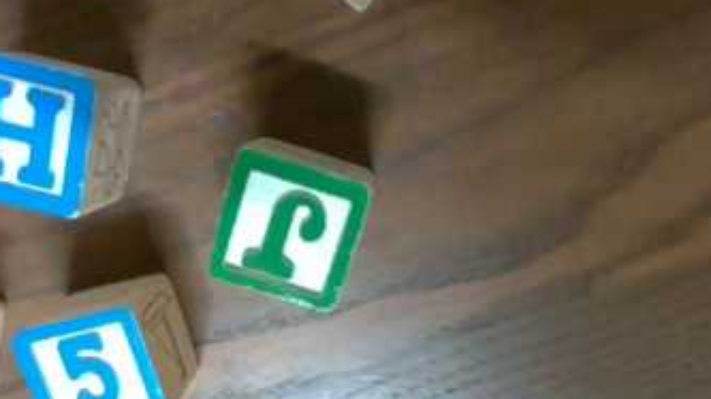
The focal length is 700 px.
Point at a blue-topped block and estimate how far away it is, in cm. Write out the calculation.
Position in the image: (39, 131)
Edges: (25, 207), (50, 59)
Span in the image = sqrt((50 - 25)^2 + (207 - 59)^2) = 150 px
Physical span: about 3.1 cm
Depth = focal length * physical span / span in the image = 700 * 3.1 / 150 = 14.5 cm
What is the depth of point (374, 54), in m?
0.170
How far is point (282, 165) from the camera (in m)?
0.148
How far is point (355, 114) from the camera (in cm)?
17.4
